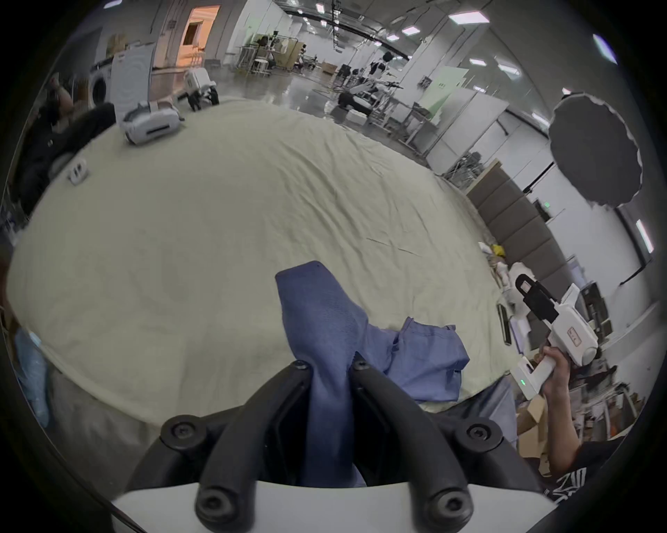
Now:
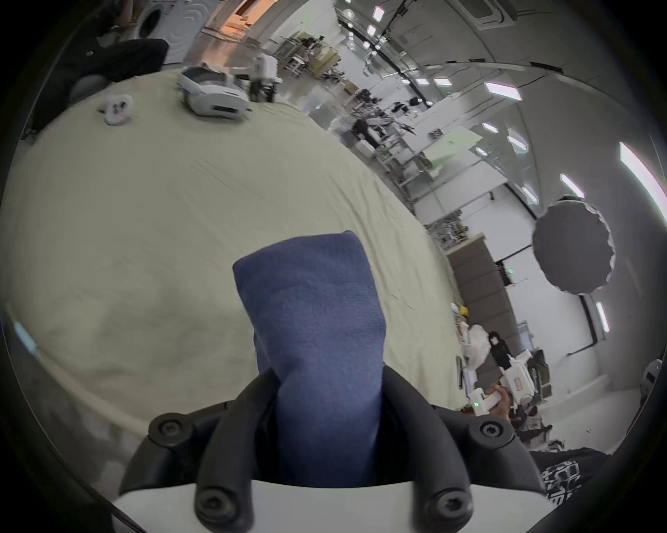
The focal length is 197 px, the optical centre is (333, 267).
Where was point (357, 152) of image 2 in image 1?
[347, 122]
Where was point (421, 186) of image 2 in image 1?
[428, 138]
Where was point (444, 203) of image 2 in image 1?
[455, 147]
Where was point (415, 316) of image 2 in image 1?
[417, 261]
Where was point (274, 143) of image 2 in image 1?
[212, 136]
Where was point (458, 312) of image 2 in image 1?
[490, 253]
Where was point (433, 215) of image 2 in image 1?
[447, 162]
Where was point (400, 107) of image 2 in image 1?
[377, 67]
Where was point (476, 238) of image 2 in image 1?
[491, 167]
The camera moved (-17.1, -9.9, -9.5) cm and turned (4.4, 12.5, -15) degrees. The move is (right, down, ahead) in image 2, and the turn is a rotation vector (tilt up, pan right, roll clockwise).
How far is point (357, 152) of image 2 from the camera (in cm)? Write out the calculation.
Same point in image 1: (347, 122)
Lens distortion: too large to triangulate
Depth ≈ 295.3 cm
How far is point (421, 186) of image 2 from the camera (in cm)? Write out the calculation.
Same point in image 1: (428, 138)
Lens distortion: too large to triangulate
Depth ≈ 364.1 cm
